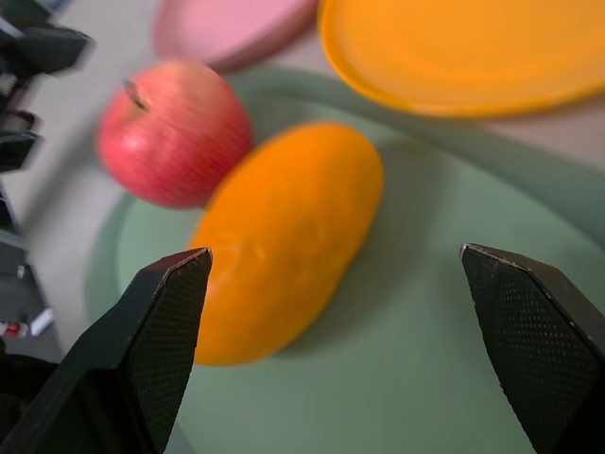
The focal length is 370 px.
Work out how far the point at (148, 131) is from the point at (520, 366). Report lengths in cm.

approx. 16.8 cm

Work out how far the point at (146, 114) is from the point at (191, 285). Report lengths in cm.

approx. 12.1 cm

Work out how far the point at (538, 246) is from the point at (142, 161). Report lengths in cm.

approx. 17.2 cm

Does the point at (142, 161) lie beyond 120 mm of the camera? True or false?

true

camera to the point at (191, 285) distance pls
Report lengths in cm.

approx. 8.6 cm

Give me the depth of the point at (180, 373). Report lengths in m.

approx. 0.077 m

